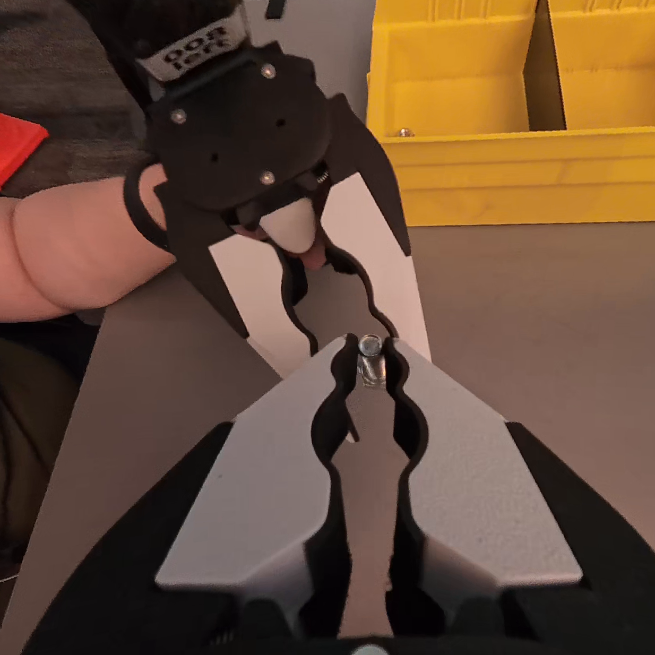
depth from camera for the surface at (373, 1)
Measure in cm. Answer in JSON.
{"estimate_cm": 54.3}
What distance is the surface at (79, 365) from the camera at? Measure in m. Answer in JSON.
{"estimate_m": 0.531}
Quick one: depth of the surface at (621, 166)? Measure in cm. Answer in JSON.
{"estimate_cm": 29.3}
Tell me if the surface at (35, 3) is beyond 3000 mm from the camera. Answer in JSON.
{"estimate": false}
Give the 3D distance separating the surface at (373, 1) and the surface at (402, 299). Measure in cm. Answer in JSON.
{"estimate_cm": 51.4}
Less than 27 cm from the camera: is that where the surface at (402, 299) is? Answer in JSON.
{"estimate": true}
